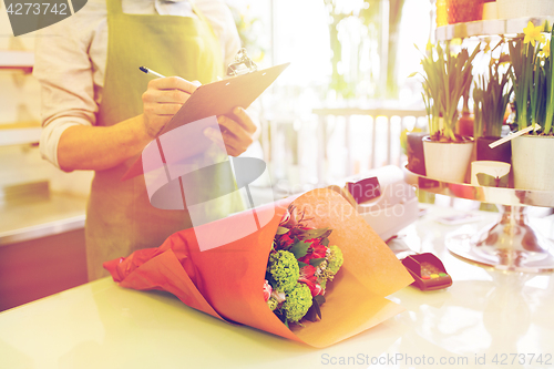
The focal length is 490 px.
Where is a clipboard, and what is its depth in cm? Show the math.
Position in the image: (217, 101)
Edges: (122, 178), (288, 63)
Span in the image = √((288 − 122)² + (178 − 63)²) = 202 px
Actual span ≈ 33.4 cm
Distance from the camera = focal length × actual span ÷ span in the image = 490 × 33.4 ÷ 202 = 81.0 cm
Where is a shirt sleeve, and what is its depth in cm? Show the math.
Position in the image: (64, 80)
Edges: (58, 166), (70, 17)
Span in the image = √((70 − 58)² + (166 − 17)²) = 149 px
Actual span ≈ 31.8 cm
Distance from the camera = focal length × actual span ÷ span in the image = 490 × 31.8 ÷ 149 = 104.6 cm
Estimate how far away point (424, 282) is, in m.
0.894
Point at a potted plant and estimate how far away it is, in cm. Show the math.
Position in the image: (444, 111)
Edges: (445, 44), (445, 181)
Span in the image = 181 − 44 = 137 px
Actual span ≈ 28.5 cm
Distance from the camera = focal length × actual span ÷ span in the image = 490 × 28.5 ÷ 137 = 101.9 cm
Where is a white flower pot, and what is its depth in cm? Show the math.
Position in the image: (447, 160)
Edges: (424, 155), (469, 162)
Span in the image = √((469 − 424)² + (162 − 155)²) = 46 px
Actual span ≈ 9.2 cm
Distance from the camera = focal length × actual span ÷ span in the image = 490 × 9.2 ÷ 46 = 98.0 cm
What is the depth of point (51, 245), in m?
1.418
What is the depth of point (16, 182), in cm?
136.9
